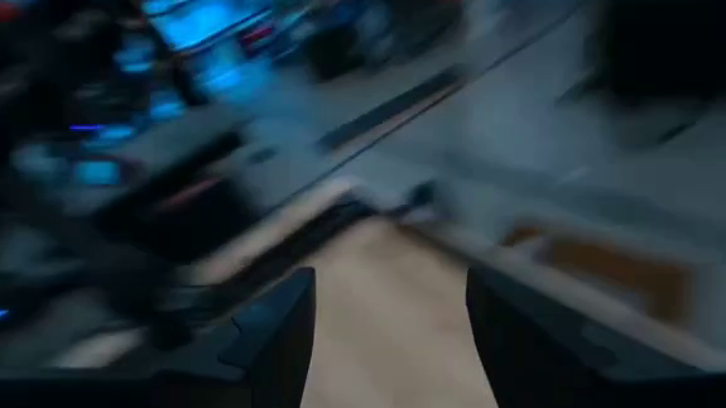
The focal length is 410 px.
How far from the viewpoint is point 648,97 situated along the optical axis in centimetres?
208.1

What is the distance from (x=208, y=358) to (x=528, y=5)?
444.3 cm

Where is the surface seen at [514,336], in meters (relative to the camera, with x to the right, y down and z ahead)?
(0.030, 0.026, 0.082)

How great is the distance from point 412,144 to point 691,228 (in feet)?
5.54

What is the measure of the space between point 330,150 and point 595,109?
1780mm

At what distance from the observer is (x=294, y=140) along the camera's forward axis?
354.4cm

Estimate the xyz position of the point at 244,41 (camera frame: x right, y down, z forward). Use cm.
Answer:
(-114.5, -156.9, 397.3)

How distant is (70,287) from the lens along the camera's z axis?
86.8 centimetres

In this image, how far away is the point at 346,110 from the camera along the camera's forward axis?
3.63m

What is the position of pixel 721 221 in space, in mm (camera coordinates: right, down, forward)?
(1227, 61, 1424)

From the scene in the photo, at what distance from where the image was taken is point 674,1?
70.92 inches

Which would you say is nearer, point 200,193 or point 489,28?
point 200,193

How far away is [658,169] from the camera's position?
1.75 meters

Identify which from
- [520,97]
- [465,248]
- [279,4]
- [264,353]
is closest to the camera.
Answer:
[264,353]

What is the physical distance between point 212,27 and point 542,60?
9.484ft

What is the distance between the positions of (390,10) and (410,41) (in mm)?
347

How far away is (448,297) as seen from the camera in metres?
0.49

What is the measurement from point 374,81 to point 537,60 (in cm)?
145.3

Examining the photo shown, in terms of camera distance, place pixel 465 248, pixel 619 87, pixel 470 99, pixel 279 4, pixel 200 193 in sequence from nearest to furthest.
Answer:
pixel 465 248 → pixel 200 193 → pixel 619 87 → pixel 470 99 → pixel 279 4

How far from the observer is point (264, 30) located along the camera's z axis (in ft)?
13.10

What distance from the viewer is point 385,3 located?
12.976ft

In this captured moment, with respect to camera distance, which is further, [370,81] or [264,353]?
[370,81]

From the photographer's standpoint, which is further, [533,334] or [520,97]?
[520,97]
